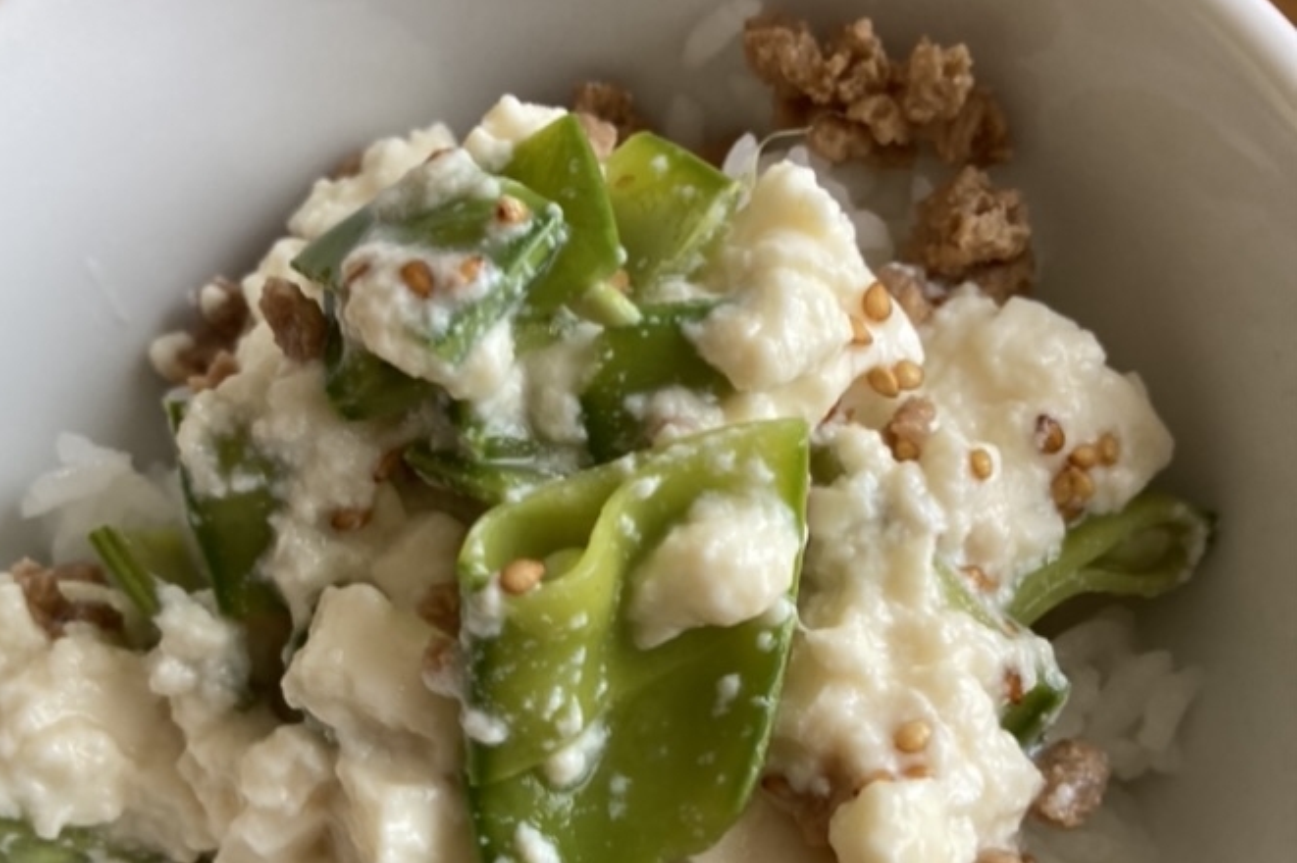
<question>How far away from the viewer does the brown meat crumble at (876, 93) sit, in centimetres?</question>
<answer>Looks like 23.0cm.</answer>
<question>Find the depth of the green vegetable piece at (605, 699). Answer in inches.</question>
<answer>About 7.8in.</answer>
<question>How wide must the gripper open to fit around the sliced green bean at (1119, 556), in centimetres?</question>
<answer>About 0.7cm, judging by the image.</answer>
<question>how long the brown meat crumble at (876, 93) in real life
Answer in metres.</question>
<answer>It comes to about 0.022m.</answer>
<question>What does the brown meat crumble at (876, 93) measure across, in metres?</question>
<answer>I'd put it at 0.011m.</answer>
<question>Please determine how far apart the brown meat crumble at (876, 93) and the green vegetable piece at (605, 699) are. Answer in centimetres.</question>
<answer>Just about 6.2cm.</answer>
